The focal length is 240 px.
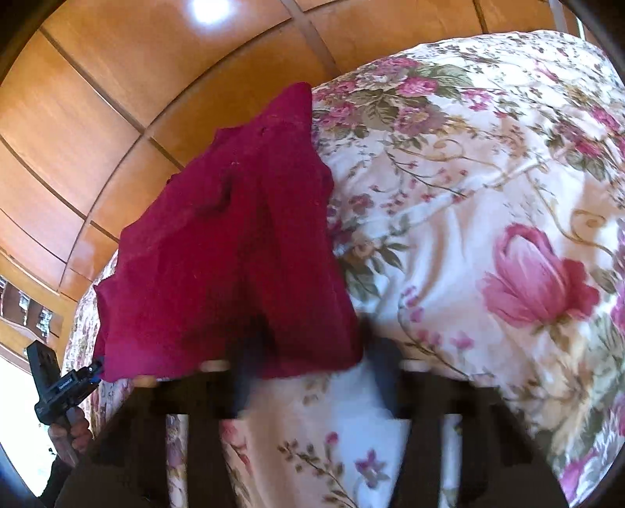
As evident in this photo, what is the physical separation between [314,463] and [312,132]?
285 mm

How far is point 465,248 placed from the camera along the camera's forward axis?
0.105 meters

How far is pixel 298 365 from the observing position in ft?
0.371

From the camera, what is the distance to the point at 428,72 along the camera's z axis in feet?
0.673

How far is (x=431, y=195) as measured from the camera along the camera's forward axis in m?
0.131

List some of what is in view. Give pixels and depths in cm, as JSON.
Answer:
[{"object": "floral quilt", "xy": [488, 215], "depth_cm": 10.5}]

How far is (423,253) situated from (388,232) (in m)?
0.025

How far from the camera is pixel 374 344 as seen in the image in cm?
9.8

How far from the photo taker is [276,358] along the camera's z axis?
11.6 cm

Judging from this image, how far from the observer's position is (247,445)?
0.341 feet

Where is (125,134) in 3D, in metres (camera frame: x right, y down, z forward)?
(-0.407, -0.278, 0.352)

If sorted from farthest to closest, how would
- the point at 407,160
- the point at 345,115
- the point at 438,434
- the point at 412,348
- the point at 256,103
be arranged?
the point at 256,103 → the point at 345,115 → the point at 407,160 → the point at 412,348 → the point at 438,434

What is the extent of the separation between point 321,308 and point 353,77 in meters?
0.332

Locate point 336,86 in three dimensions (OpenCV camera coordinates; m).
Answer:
(0.035, -0.250, 0.276)

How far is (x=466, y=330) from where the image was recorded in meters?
0.087

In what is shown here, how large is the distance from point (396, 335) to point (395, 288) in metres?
0.024

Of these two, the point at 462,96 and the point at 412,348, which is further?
the point at 462,96

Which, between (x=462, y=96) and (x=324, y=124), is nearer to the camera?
(x=462, y=96)
